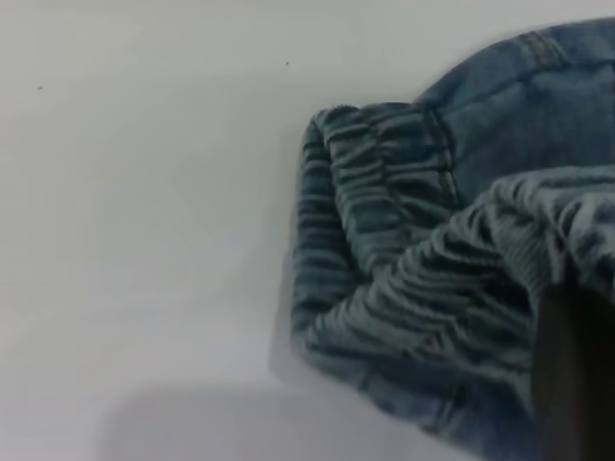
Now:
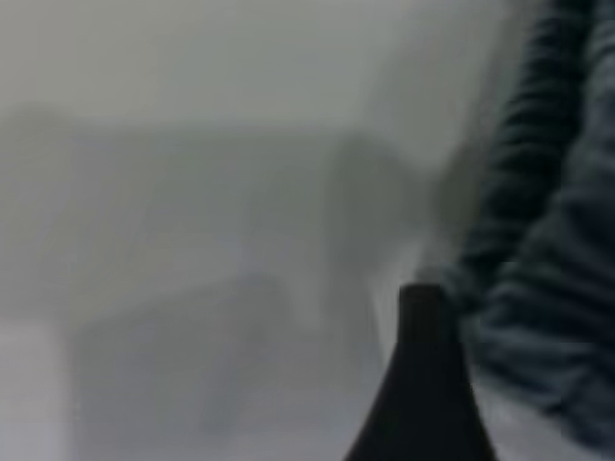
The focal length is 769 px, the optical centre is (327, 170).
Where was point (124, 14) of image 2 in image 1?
[69, 123]
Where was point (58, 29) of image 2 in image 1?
[39, 134]
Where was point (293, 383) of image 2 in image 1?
[158, 284]
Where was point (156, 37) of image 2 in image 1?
[85, 131]
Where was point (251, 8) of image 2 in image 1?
[133, 111]
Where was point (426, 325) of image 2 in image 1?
on the gripper
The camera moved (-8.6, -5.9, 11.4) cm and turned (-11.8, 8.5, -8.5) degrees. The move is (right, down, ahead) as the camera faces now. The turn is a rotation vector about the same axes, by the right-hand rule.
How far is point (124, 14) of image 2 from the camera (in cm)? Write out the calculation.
Match in image 1: (69, 123)
Lens distortion: small
Without the rotation = (69, 123) rotated by (11.8, -8.5, 8.5) degrees = (-56, -100)
Shift in x = -56 - 124 = -180 px
Pixels from centre = -56 - 327 = -383 px
Depth = (focal length * move right - pixels from centre * move ahead) / shift = (769 * (-8.6) - (-383) * 11.4) / (-180) = (-6613.4 - (-4366.2)) / (-180) = -2247.2 / (-180) = 12.5 cm
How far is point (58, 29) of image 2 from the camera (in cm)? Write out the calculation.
Match in image 1: (39, 134)
Lens distortion: small
Without the rotation = (39, 134) rotated by (11.8, -8.5, 8.5) degrees = (-92, -94)
Shift in x = -92 - 58 = -150 px
Pixels from centre = -92 - 327 = -419 px
Depth = (focal length * move right - pixels from centre * move ahead) / shift = (769 * (-8.6) - (-419) * 11.4) / (-150) = (-6613.4 - (-4776.6)) / (-150) = -1836.8 / (-150) = 12.2 cm
